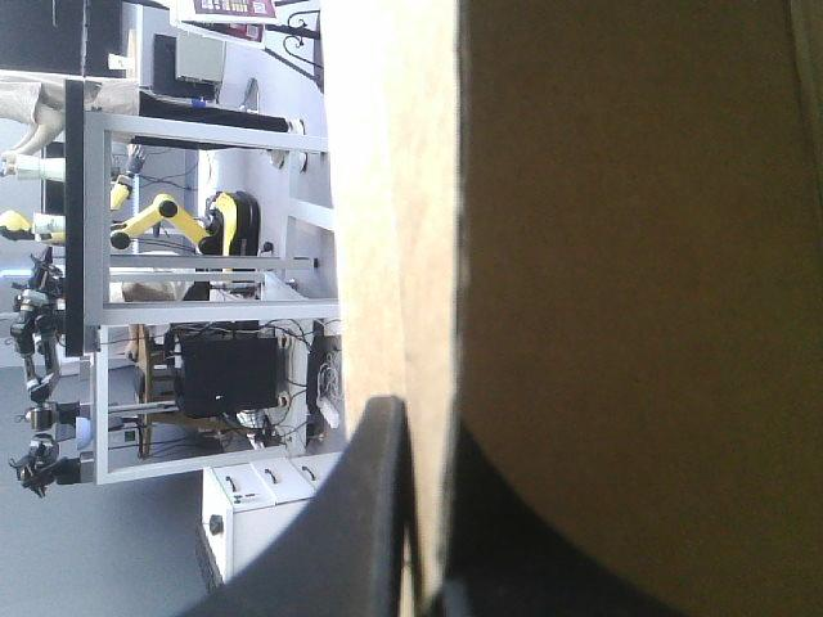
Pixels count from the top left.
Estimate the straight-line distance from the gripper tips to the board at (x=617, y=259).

2.0in

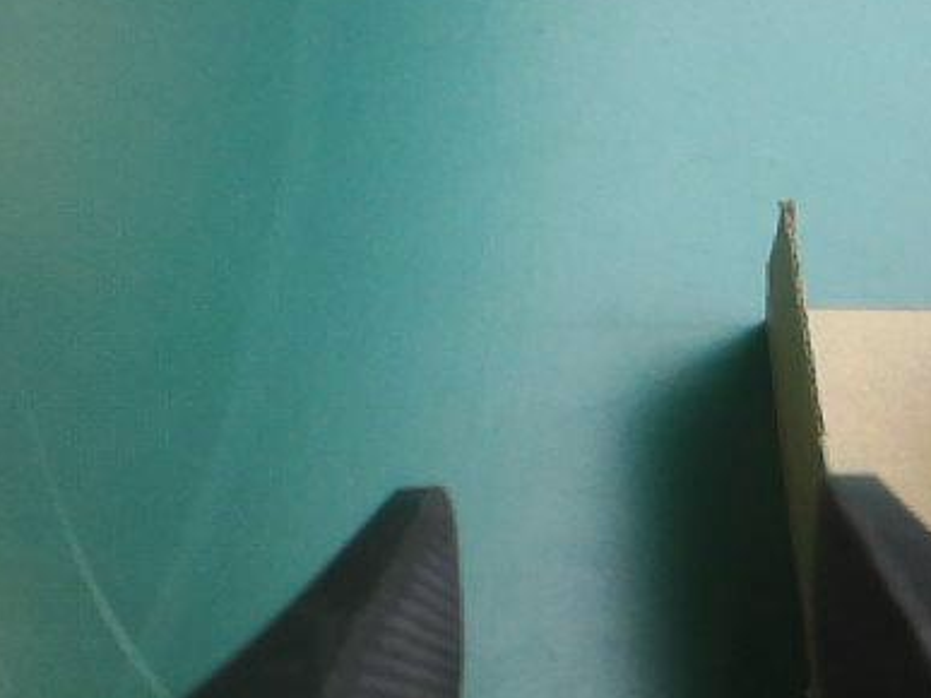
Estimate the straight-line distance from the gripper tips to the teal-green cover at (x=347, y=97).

11.3in

